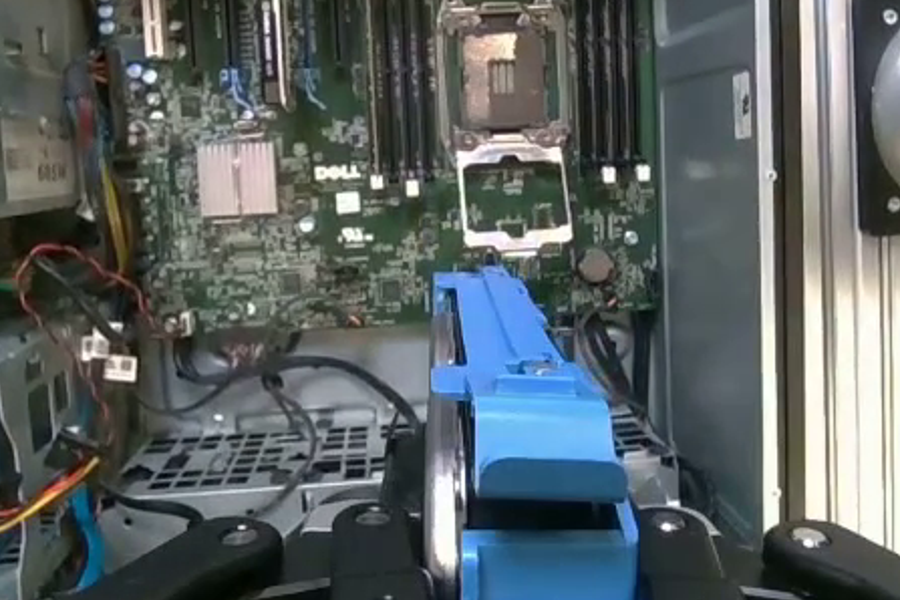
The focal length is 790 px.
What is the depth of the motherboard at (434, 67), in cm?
45.7
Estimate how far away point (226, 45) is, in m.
0.45
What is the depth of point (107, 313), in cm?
41.9
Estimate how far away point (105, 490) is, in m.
0.39
